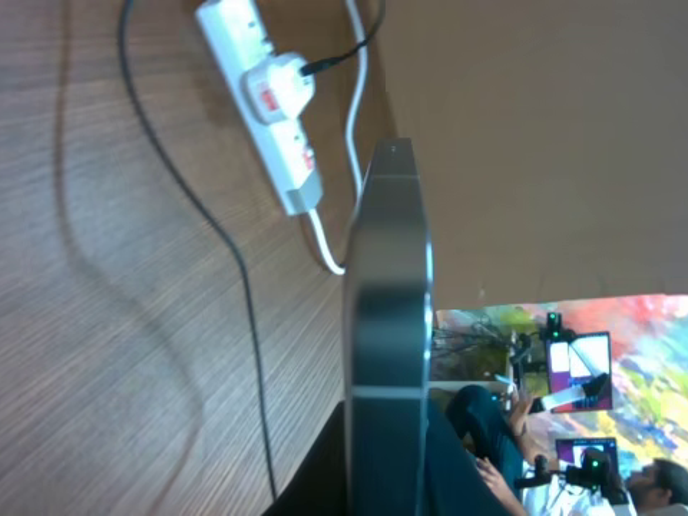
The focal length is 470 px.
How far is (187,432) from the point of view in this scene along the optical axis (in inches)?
13.74

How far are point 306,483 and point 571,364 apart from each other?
8.544ft

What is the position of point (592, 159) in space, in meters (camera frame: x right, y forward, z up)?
(0.418, 0.745, 0.165)

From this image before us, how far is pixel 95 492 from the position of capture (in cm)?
28.2

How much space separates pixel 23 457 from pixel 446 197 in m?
0.747

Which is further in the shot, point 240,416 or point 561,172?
point 561,172

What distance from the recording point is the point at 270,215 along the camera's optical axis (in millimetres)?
466

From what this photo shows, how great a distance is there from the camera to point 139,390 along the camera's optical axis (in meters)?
0.315

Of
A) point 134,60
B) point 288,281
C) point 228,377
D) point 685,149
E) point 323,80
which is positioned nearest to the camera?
point 134,60

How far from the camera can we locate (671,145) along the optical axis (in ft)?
2.272

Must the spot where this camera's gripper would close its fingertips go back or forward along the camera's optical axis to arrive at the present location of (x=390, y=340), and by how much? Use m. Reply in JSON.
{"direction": "back", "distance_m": 0.036}

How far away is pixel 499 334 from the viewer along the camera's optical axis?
7.521 ft

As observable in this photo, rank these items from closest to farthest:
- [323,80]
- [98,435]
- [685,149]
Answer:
[98,435], [323,80], [685,149]

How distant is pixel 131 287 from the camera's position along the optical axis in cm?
31.6

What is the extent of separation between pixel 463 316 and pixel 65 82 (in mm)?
2222

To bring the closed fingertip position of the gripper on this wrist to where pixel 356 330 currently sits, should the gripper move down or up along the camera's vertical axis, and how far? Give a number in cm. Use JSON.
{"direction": "up", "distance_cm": 2.5}

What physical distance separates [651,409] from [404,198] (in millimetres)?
2953

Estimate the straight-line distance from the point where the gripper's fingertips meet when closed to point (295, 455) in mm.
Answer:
418

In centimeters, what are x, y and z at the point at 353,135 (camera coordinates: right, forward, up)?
(1.5, 66.7, 17.5)

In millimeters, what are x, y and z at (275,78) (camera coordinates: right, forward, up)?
(-56, 395, 150)

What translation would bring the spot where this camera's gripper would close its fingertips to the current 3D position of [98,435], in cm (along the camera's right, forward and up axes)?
(-15.3, 19.2, -7.1)

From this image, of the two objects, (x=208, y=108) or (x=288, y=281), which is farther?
(x=288, y=281)

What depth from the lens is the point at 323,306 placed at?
0.551 m

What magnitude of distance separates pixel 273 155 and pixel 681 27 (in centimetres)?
62.5

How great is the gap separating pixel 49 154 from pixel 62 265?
2.48 inches

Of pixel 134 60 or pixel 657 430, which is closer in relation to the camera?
pixel 134 60

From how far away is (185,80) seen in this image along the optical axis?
375 mm
